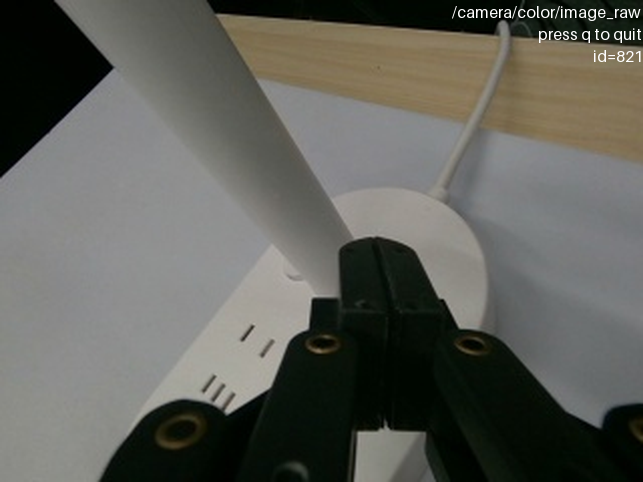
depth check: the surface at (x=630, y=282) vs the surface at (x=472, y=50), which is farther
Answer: surface at (x=472, y=50)
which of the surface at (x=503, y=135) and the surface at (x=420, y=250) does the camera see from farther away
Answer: surface at (x=503, y=135)
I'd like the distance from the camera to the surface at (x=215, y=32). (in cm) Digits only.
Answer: 8.5
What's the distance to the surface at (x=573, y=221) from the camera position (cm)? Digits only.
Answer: 18.1
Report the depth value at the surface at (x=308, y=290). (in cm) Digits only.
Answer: 17.7
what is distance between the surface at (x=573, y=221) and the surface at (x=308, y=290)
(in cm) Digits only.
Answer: 11.5
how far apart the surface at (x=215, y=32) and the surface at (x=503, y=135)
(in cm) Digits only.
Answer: 17.6
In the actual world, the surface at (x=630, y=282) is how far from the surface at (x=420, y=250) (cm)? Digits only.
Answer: 7.8
